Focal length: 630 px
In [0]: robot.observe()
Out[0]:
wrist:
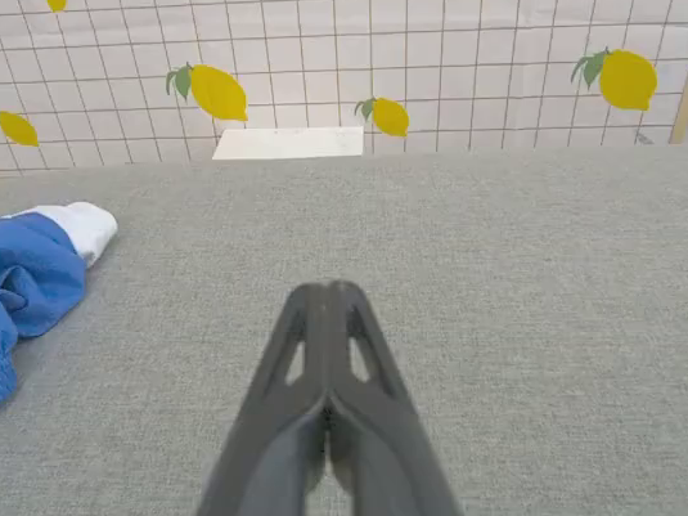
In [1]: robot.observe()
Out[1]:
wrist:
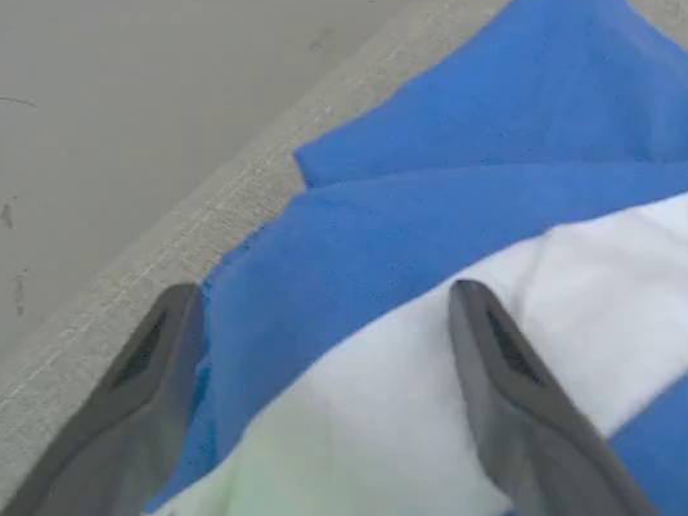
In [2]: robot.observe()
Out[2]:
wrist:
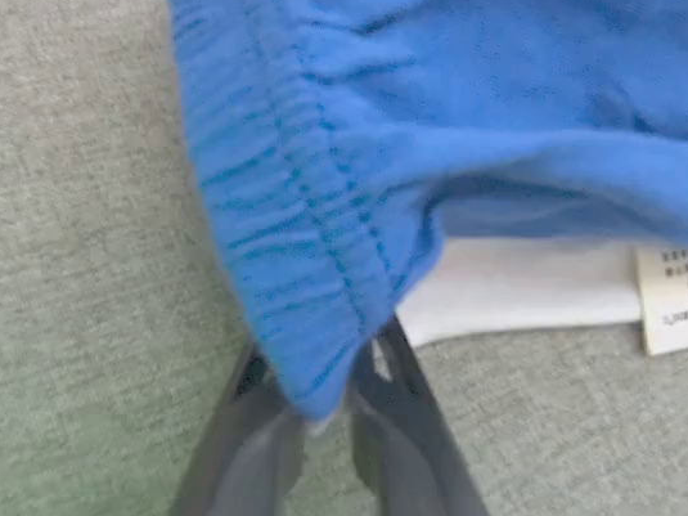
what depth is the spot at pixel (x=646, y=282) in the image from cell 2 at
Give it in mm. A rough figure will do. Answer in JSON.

{"estimate_mm": 154}

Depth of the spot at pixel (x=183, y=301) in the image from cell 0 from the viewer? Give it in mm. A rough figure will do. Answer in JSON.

{"estimate_mm": 328}

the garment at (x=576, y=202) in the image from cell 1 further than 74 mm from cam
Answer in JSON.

{"estimate": true}

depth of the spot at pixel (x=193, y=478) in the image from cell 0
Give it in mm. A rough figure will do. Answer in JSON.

{"estimate_mm": 245}

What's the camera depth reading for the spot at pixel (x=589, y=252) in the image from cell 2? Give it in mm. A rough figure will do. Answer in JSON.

{"estimate_mm": 151}

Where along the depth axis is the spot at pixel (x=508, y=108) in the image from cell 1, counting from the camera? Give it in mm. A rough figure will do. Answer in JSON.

{"estimate_mm": 167}

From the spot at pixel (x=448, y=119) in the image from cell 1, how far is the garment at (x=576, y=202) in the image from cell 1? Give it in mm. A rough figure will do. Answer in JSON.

{"estimate_mm": 45}

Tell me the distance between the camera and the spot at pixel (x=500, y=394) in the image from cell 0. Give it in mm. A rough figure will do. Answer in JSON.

{"estimate_mm": 270}

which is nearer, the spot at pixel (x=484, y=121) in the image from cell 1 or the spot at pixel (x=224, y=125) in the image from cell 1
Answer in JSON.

{"estimate": "spot at pixel (x=484, y=121) in the image from cell 1"}

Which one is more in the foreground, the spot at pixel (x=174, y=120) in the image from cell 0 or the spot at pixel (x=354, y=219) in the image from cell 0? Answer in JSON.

{"estimate": "spot at pixel (x=354, y=219) in the image from cell 0"}

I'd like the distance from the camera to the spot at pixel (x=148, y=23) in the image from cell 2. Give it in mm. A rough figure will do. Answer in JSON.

{"estimate_mm": 135}

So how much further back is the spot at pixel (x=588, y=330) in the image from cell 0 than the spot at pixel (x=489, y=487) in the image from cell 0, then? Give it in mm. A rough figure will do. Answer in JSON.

{"estimate_mm": 60}

